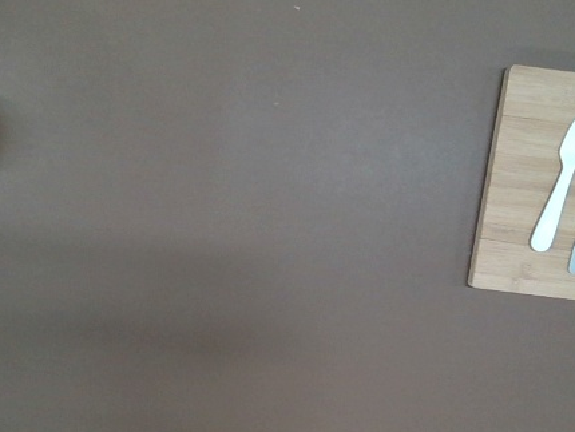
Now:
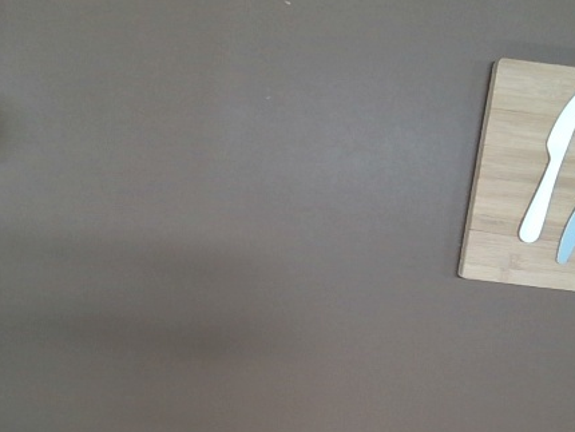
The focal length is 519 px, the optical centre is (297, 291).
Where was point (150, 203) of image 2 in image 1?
[156, 210]
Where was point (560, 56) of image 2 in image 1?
[574, 63]
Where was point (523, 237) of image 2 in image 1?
[534, 246]
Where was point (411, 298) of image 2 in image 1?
[419, 308]
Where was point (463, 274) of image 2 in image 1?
[473, 283]
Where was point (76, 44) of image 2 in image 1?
[83, 49]
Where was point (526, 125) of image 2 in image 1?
[538, 132]
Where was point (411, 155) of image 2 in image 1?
[421, 163]
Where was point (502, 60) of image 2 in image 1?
[514, 67]
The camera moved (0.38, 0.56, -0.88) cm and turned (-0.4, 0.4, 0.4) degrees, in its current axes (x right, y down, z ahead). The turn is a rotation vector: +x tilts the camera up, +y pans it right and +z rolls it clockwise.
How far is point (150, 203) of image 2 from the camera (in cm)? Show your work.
In image 1: (156, 210)
Lens distortion: small
Without the rotation = (156, 210) rotated by (0.4, -0.4, -0.4) degrees = (151, 207)
Disparity in y = 207 - 203 = 4 px, too small to triangulate
Depth by eye ≈ 58.4 cm
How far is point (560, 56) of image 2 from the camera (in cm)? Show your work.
In image 1: (574, 63)
Lens distortion: small
Without the rotation = (574, 63) rotated by (0.4, -0.4, -0.4) degrees = (569, 58)
Disparity in x = 569 - 560 = 9 px, too small to triangulate
Depth by eye ≈ 56.1 cm
